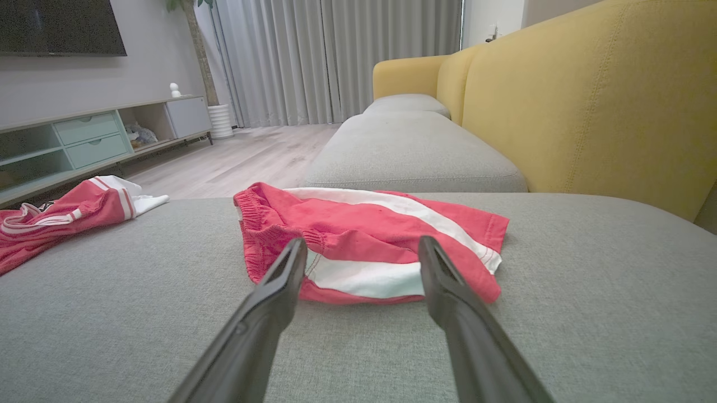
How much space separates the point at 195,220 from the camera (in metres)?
0.408

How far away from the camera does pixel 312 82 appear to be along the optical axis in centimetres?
352.1

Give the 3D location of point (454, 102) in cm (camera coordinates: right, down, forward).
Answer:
(57.8, -73.3, 165.6)

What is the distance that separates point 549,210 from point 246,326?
42.0 centimetres

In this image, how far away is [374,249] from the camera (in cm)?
22.8

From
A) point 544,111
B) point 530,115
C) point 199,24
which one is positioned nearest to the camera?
point 544,111

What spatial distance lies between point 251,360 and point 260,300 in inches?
0.69

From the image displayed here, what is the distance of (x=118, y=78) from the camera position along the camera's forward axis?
2.226 metres

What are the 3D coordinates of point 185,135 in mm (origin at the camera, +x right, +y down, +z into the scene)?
(-1621, -825, 2548)

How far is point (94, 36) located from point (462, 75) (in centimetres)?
264.9

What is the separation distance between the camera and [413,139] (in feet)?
2.756

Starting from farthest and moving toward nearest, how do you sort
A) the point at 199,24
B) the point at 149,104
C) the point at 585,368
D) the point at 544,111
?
1. the point at 199,24
2. the point at 149,104
3. the point at 544,111
4. the point at 585,368

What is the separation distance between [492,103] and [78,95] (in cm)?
277.3

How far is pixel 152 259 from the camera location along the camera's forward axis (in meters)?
0.316

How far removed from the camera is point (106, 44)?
202.7 cm

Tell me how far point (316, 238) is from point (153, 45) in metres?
3.455

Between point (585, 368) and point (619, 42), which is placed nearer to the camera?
point (585, 368)

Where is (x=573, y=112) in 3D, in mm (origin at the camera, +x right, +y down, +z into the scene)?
(416, -216, 522)

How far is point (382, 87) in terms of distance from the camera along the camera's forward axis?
2.736 meters

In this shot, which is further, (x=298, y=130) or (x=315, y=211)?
(x=298, y=130)

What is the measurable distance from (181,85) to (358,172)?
10.470 ft

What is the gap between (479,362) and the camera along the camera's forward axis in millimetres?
62
